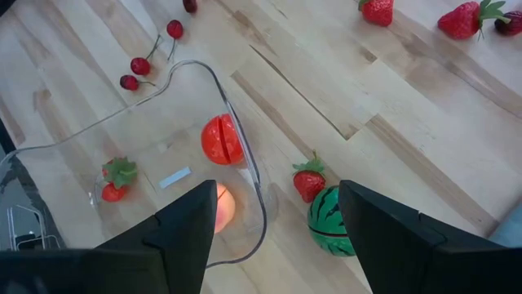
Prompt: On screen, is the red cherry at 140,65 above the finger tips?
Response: Yes.

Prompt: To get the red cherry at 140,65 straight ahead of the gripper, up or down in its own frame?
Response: Up.

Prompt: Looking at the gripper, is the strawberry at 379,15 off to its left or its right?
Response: Right.

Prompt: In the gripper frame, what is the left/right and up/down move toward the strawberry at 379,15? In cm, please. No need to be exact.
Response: 12cm to the right, 9cm up.

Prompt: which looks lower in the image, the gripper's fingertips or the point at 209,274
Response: The point at 209,274.

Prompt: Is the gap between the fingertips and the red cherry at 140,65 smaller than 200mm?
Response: No.

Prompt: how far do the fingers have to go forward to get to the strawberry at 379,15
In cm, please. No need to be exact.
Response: Approximately 21cm.

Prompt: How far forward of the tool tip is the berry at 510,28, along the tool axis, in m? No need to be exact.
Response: Approximately 0.18m.

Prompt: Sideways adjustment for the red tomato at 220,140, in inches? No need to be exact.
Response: 2in to the left.

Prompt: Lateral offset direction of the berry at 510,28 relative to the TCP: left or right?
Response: Right.

